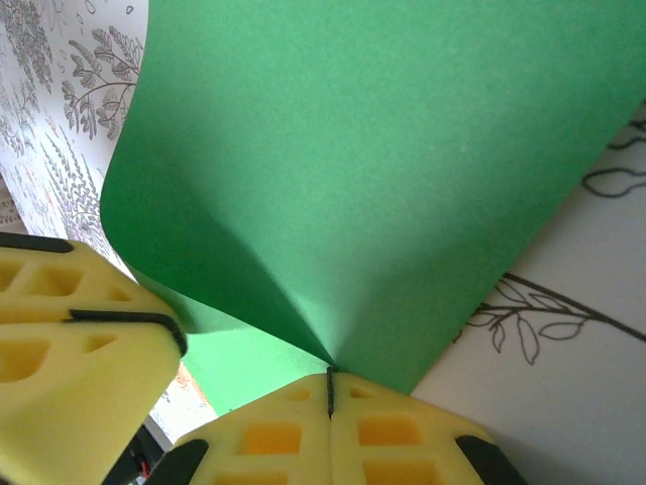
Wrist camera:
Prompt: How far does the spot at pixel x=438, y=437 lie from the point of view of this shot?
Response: The depth is 6 centimetres.

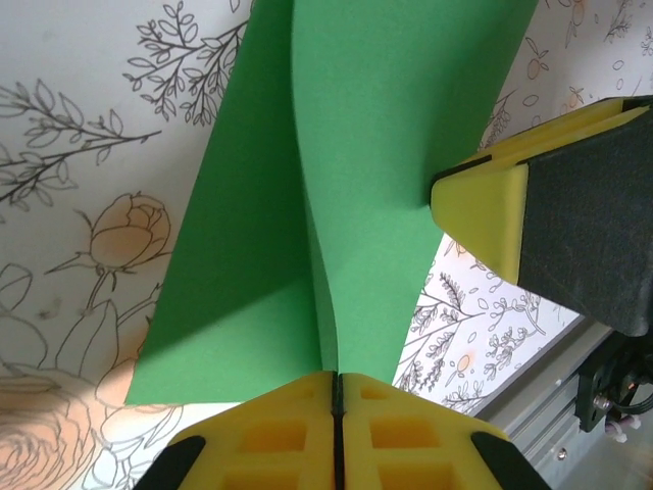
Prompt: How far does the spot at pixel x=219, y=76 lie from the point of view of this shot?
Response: The depth is 9 centimetres.

